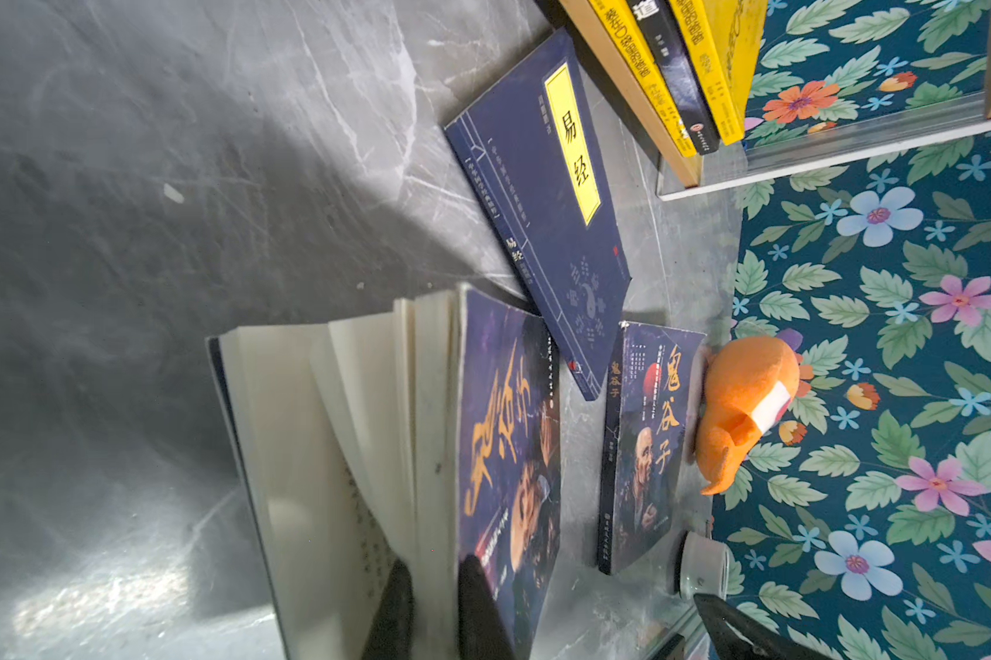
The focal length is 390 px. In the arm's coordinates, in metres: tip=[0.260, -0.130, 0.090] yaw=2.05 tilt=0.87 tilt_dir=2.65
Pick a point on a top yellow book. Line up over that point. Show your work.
Top yellow book: at (723, 25)
Where the gripper would land: (289, 493)
Gap right in the picture: about 0.244 m
Gap up in the picture: about 0.245 m
Picture right, in the arm's axes = (cos(yaw), sin(yaw)) = (cos(2.05), sin(2.05)) = (-0.461, 0.887)
Picture up, in the arm's axes = (-sin(yaw), cos(yaw)) = (-0.887, -0.461)
Move = gap right * picture right + gap up * picture up = 0.244 * (-0.461, 0.887) + 0.245 * (-0.887, -0.461) = (-0.330, 0.103) m
Goal = tip + move = (0.260, -0.130) + (-0.330, 0.103) = (-0.070, -0.027) m
Length of the move = sqrt((-0.330)^2 + 0.103^2) = 0.346 m
Lined up before moving (within 0.02 m)? 0.346 >= 0.02, so no
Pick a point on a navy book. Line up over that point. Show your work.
Navy book: at (657, 364)
Where the gripper would land: (289, 493)
Gap right in the picture: about 0.351 m
Gap up in the picture: about 0.037 m
Picture right, in the arm's axes = (cos(yaw), sin(yaw)) = (cos(2.05), sin(2.05)) = (-0.461, 0.887)
Picture up, in the arm's axes = (-sin(yaw), cos(yaw)) = (-0.887, -0.461)
Move = gap right * picture right + gap up * picture up = 0.351 * (-0.461, 0.887) + 0.037 * (-0.887, -0.461) = (-0.195, 0.294) m
Goal = tip + move = (0.260, -0.130) + (-0.195, 0.294) = (0.065, 0.164) m
Length of the move = sqrt((-0.195)^2 + 0.294^2) = 0.353 m
Lined up before moving (within 0.02 m)? 0.353 >= 0.02, so no
